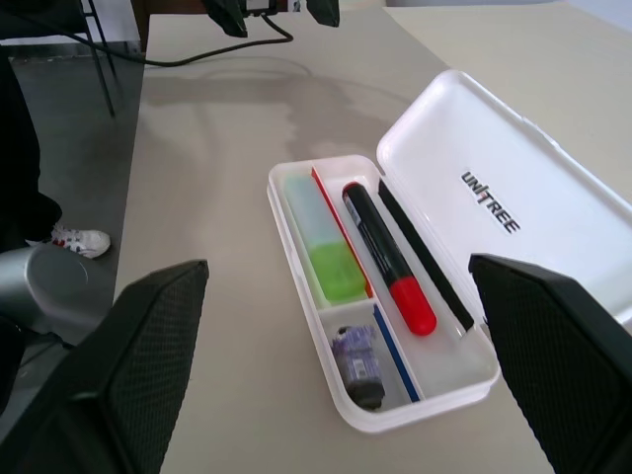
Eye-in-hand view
farther of the surface at (514, 168) and the small dark grey-purple block near (357, 362) - the surface at (514, 168)
farther object (the surface at (290, 77) | the surface at (476, 264)) - the surface at (290, 77)
spatial distance the small dark grey-purple block near (357, 362) to the surface at (514, 168) - 6 in
measured depth of the surface at (472, 191) - 10 in
